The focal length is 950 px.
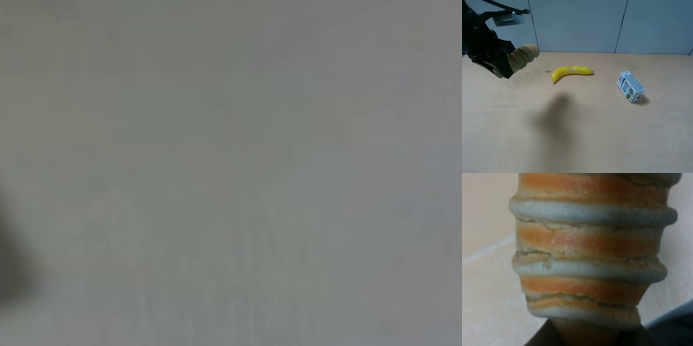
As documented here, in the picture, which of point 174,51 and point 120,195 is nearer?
point 120,195

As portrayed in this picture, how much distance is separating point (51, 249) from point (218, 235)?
0.08 m

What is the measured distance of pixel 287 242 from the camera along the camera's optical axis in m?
0.46

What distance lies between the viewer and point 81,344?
409mm

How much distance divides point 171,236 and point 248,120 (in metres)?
0.09

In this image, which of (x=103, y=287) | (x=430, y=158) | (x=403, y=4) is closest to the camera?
(x=103, y=287)

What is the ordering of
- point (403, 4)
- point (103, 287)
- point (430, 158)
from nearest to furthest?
point (103, 287) < point (430, 158) < point (403, 4)

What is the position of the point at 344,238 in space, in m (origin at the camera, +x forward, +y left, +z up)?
(0.463, -0.054, -0.031)

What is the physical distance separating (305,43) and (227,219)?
146 millimetres

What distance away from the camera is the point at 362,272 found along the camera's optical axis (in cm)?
44.9

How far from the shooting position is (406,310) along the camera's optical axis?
0.44 metres

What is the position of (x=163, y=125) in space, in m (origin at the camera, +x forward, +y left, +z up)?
(0.510, 0.036, 0.026)

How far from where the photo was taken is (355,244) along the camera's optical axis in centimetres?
46.0

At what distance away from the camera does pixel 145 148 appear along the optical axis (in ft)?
1.63

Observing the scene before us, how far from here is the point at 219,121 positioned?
20.25 inches

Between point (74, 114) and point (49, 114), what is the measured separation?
14mm

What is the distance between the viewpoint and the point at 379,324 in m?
0.43

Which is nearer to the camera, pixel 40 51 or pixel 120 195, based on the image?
pixel 120 195

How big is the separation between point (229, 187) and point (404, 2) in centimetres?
19.1

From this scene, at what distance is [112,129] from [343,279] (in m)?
0.15

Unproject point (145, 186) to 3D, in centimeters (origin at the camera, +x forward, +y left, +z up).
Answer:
(47.8, 4.3, -0.7)

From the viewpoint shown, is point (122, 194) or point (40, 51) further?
point (40, 51)

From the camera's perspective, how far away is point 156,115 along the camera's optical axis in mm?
515
